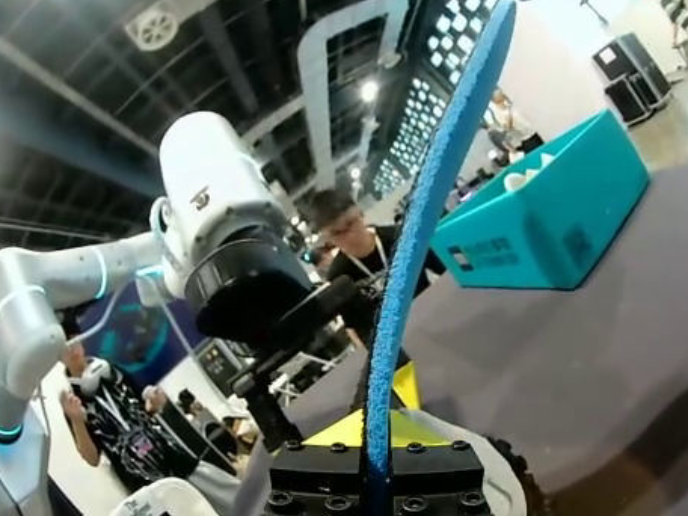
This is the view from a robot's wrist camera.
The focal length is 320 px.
What's the camera depth reading for point column 148, row 335?
a. 2.9 feet
b. 5.3 feet
c. 0.9 feet
d. 1.6 feet

b

How far does the camera sit from point column 255, row 465?
a. 1.1 feet
b. 3.1 feet
c. 5.2 feet
d. 1.9 feet

d

For this image, determine the depth of point column 343, row 50.
a. 18.1 feet
b. 11.5 feet

a

Give me the direct distance from point column 343, row 50 to point column 355, row 119.
a. 3.7 feet
b. 7.3 feet

b

